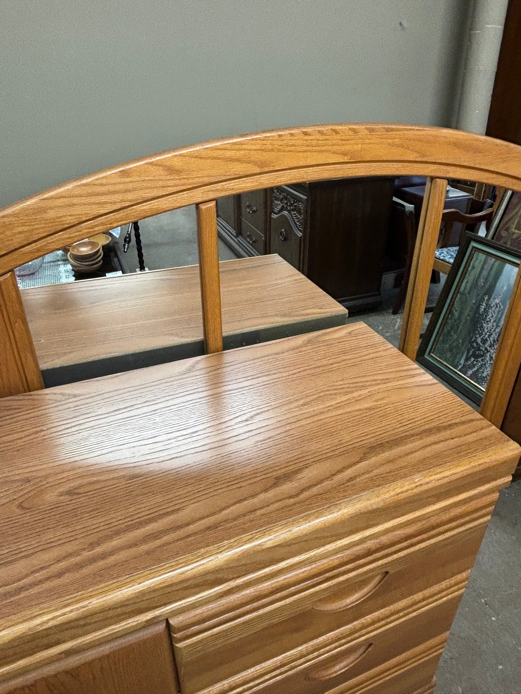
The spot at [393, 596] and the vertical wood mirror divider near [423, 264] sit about 0.92m from each other.
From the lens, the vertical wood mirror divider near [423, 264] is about 1.75m away.
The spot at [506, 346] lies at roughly 1.91m from the camera.
